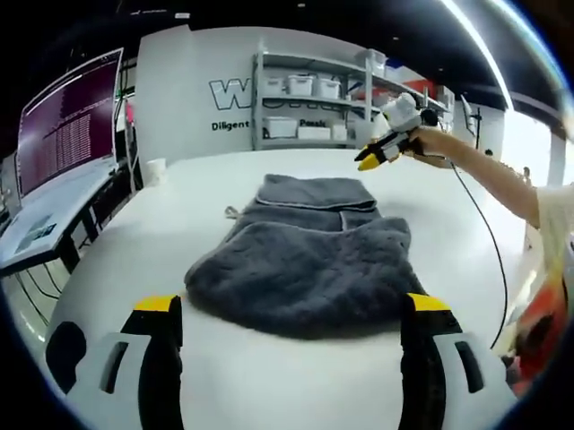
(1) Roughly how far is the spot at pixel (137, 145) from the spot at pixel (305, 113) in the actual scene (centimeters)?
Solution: 248.2 centimeters
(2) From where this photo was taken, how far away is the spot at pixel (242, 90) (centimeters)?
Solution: 220.1 centimeters
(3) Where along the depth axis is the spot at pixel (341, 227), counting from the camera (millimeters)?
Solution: 296 millimeters
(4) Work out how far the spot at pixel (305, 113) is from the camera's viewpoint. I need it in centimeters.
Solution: 261.8 centimeters
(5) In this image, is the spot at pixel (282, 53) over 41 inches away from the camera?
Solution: yes
